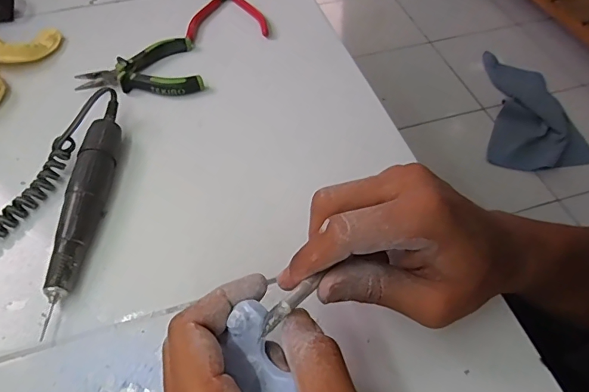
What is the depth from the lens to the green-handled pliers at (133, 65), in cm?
43.8
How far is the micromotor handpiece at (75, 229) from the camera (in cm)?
32.6
